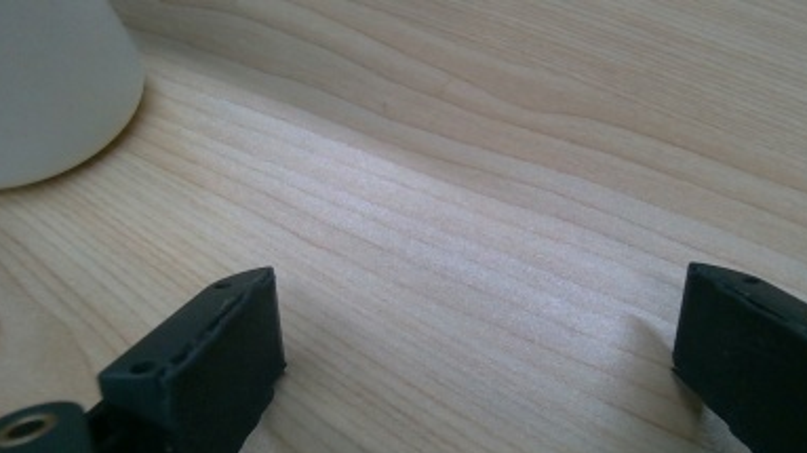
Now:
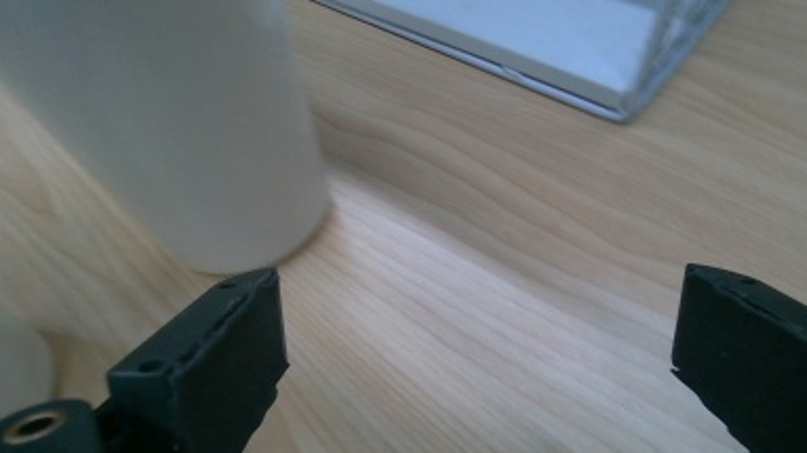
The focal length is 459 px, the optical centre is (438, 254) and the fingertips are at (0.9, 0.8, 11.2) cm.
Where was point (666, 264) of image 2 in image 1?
[578, 119]
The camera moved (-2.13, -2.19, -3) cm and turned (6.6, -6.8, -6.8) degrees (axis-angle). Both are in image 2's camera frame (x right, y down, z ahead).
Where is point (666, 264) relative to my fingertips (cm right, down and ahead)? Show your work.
Same point in image 1: (578, 119)
Lens distortion: small
With the camera's turn undone = (578, 119) rotated by (-6.6, 6.8, 6.8) degrees = (648, 191)
Shift in y = 191 - 264 = -73 px
Pixels from centre = 191 - 254 = -63 px
Depth = (focal length * move down - pixels from centre * move ahead) / shift = (459 * (-2.19) - (-63) * (-3)) / (-73) = (-1005.21 - 189) / (-73) = -1194.21 / (-73) = 16.4 cm
Right of the camera = (x - centre x) * depth / focal length = (666 - 438) * 16.4 / 459 = 8.1 cm
Down from the camera = (y - centre y) * depth / focal length = (264 - 254) * 16.4 / 459 = 0.4 cm
From the fingertips = (right, down, depth) - fingertips = (8.1, 0.4, 16.4) - (0.9, 0.8, 11.2) = (7.2, -0.4, 5.2) cm
If I closed now, would that point be between the fingertips? no
